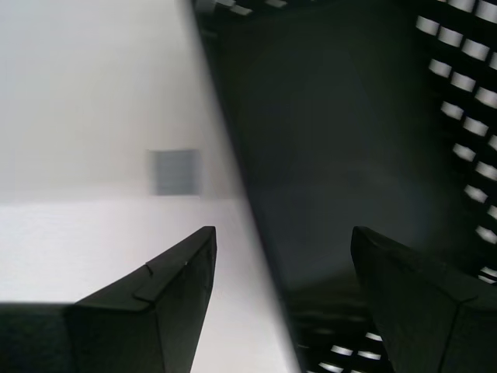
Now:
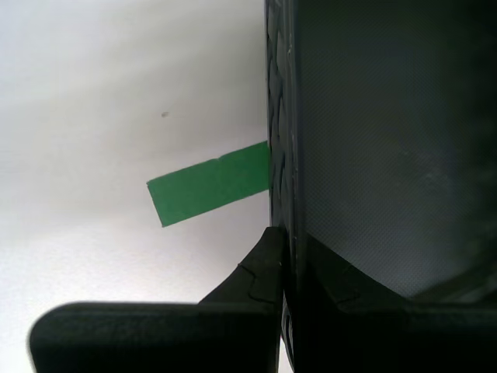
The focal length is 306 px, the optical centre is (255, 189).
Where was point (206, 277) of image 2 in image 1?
out of view
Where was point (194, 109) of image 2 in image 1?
out of view
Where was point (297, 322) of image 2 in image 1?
on the gripper
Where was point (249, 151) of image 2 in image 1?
out of view
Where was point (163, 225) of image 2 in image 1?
out of view
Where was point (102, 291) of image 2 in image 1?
out of view
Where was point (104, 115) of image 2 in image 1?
out of view
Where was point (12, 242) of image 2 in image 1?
out of view
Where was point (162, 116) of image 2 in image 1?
out of view
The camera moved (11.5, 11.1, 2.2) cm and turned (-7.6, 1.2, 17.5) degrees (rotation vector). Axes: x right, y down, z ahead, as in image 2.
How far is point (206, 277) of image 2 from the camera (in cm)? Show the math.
Match in image 1: out of view, so can't triangulate
Estimated depth ≈ 16.4 cm
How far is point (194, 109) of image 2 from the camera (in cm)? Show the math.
Match in image 1: out of view, so can't triangulate
Estimated depth ≈ 16.0 cm
